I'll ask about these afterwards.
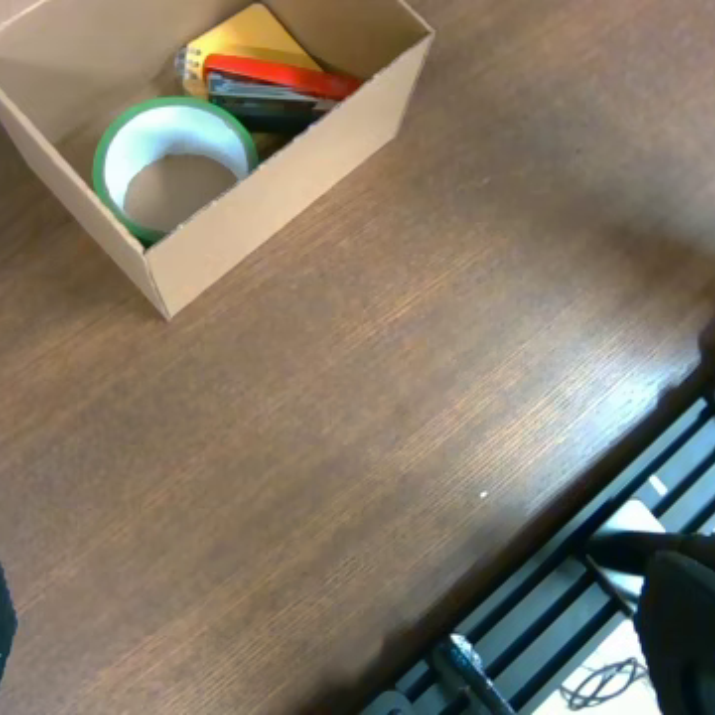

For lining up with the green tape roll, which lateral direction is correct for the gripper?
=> left
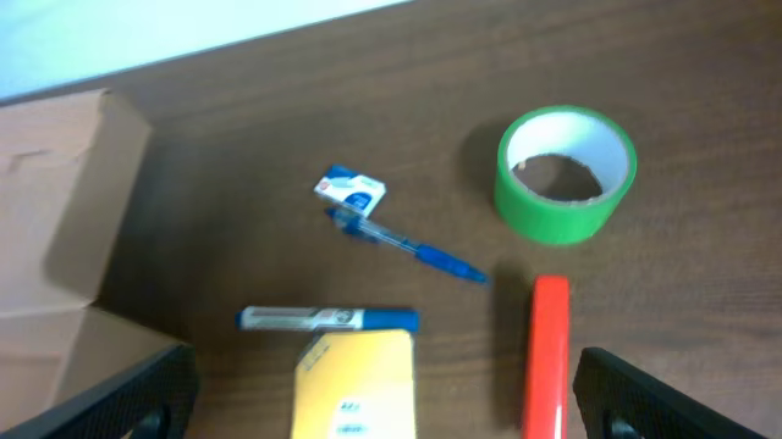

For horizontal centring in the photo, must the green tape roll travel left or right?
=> left
